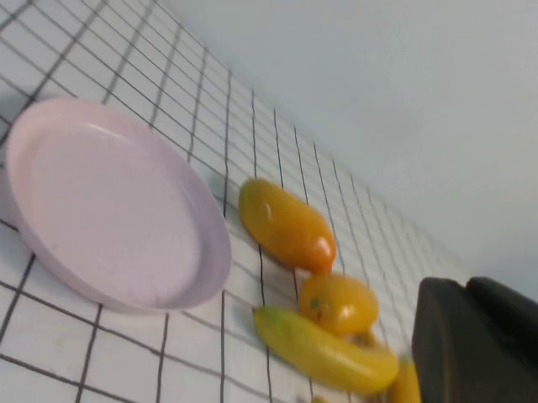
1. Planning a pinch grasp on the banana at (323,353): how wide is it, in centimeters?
3.7 centimeters
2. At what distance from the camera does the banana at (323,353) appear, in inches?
15.4 inches
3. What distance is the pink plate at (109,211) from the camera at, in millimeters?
366 millimeters
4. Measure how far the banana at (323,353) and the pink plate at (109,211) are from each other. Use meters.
0.193 meters
